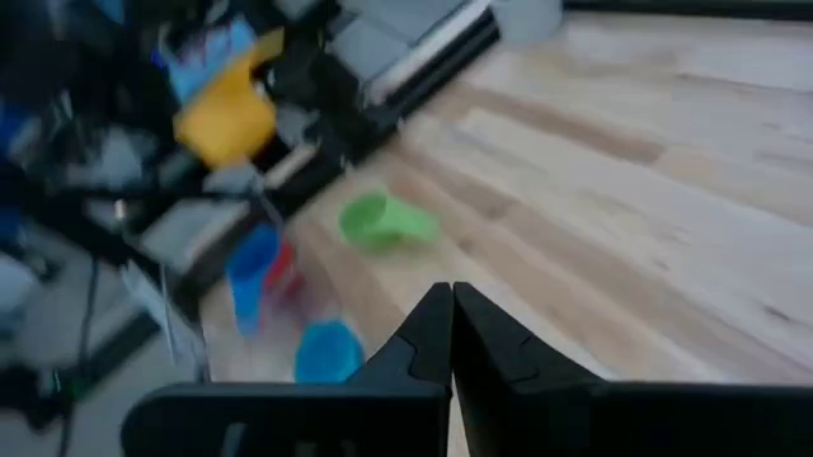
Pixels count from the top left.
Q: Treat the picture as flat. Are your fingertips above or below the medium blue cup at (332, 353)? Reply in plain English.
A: The fingertips appear above the medium blue cup at (332, 353) in the picture.
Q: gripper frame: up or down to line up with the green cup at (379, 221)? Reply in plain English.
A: In the end effector's frame, the vertical direction toward the green cup at (379, 221) is down.
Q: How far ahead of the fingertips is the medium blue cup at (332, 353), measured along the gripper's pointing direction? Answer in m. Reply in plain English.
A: The forward offset of the medium blue cup at (332, 353) from the gripper's fingertips along the gripper's axis is 0.247 m.
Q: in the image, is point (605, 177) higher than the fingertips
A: Yes.
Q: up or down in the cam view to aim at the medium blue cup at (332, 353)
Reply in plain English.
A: Judging by the wrist camera, the tool tip reaches alignment with the medium blue cup at (332, 353) by moving down.
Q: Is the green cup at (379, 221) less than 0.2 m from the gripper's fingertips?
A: No
